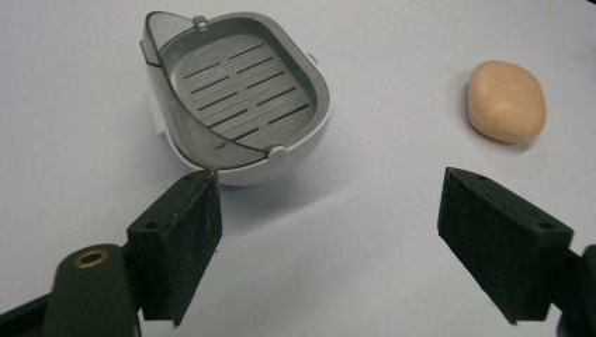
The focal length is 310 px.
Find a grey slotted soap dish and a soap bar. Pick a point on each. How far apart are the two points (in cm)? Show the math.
Grey slotted soap dish: pixel (235, 98), depth ≈ 18.3 cm
Soap bar: pixel (508, 101), depth ≈ 22.7 cm
Gap across the image ≈ 19.5 cm
Depth gap = 22.7 − 18.3 = 4.4 cm
Straight-line distance = √(gap across the image² + depth gap²) = √(19.5² + 4.4²) = 20.0 cm
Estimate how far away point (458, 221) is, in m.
0.088
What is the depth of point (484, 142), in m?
0.232
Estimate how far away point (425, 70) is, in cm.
28.2
